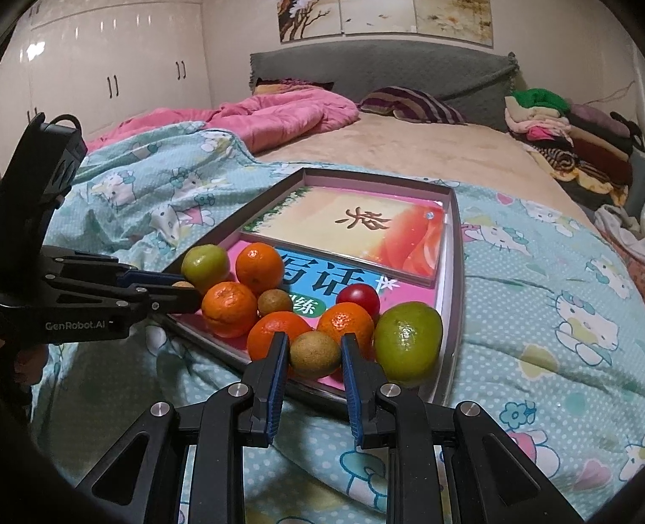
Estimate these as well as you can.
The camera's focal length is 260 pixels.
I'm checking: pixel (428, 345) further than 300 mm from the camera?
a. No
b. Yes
a
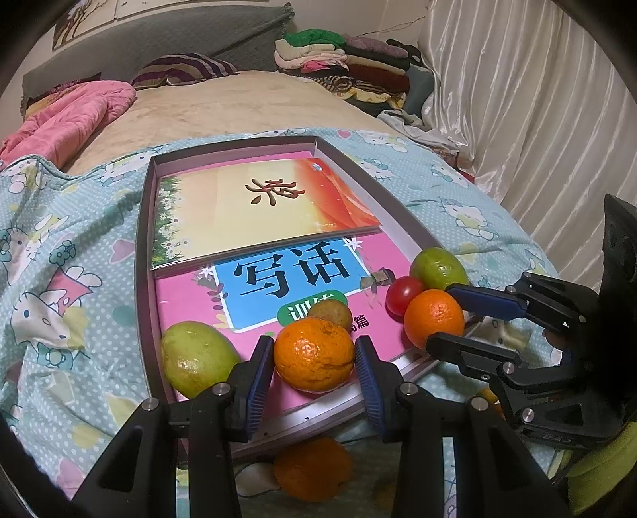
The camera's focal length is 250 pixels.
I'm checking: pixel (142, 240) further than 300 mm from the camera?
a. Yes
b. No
b
